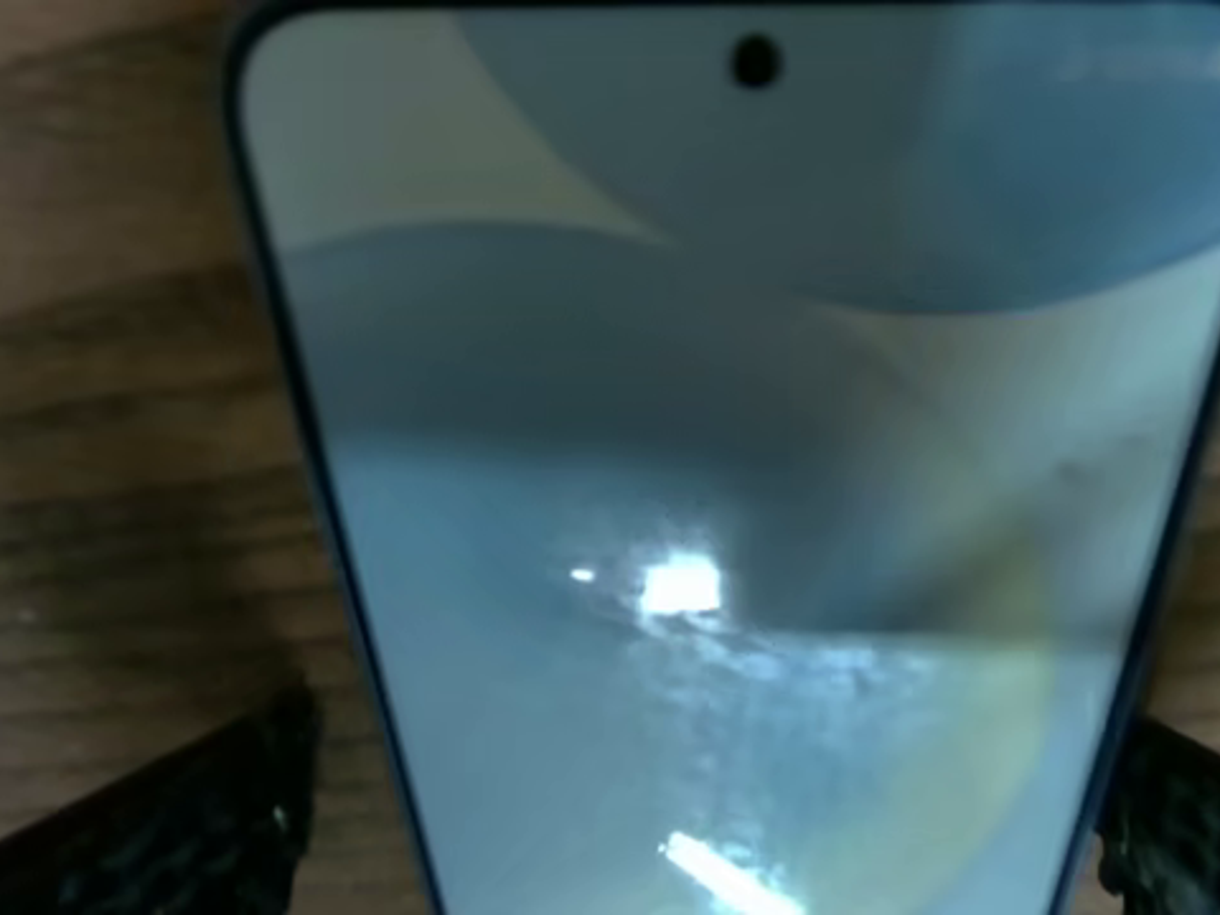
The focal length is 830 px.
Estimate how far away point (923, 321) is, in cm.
6.4
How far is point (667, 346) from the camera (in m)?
0.066
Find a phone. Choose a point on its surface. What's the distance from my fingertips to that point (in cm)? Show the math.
Where the fingertips would meet: at (703, 751), depth ≈ 9.5 cm
Phone: at (756, 280), depth ≈ 6.3 cm
Forward = object depth − fingertip depth = 6.3 − 9.5 = -3.2 cm
Right of the fingertips ≈ 0.4 cm
Down from the fingertips ≈ -4.7 cm
Straight-line distance = √(forward² + right² + down²) = √((-3.2)² + 0.4² + (-4.7)²) = 5.7 cm
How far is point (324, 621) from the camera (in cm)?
8.8
